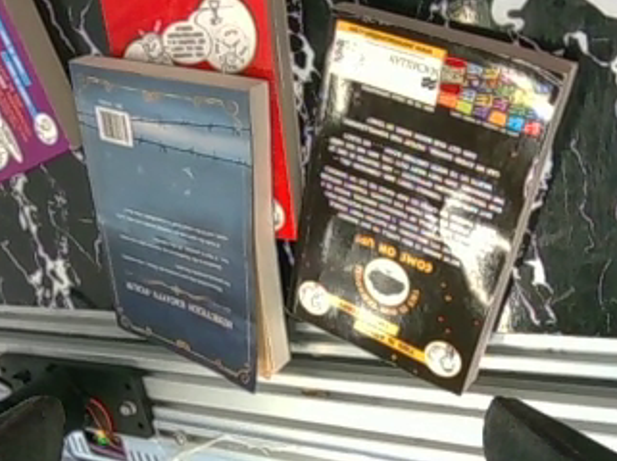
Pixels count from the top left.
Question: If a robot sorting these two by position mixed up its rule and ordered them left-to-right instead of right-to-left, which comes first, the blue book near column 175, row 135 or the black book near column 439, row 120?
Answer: The blue book

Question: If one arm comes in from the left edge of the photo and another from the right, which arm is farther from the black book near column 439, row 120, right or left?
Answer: Left

